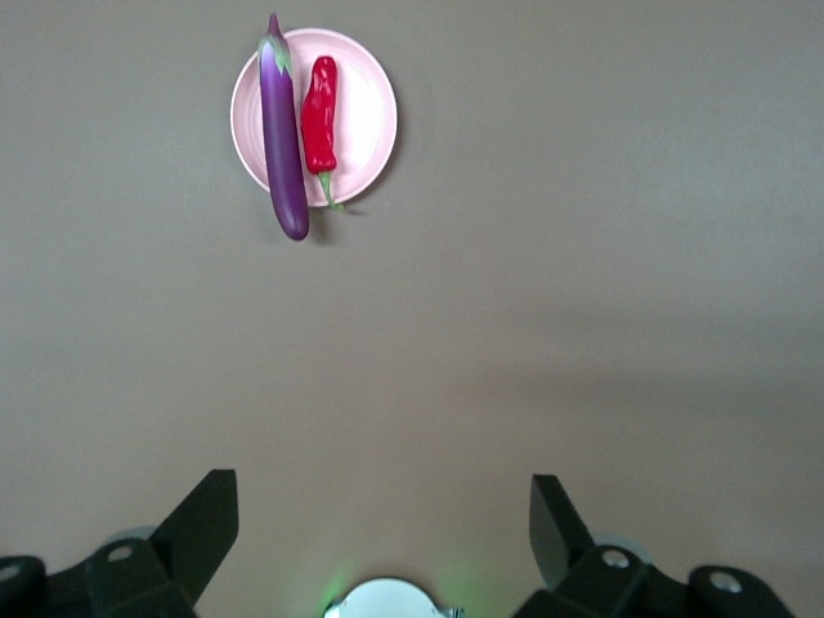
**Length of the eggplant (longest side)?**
around 23.3 cm

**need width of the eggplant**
My estimate is 3.7 cm.

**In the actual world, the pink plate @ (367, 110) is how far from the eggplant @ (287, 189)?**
13.9 cm or so.

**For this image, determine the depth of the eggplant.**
Depth: 55.9 cm.

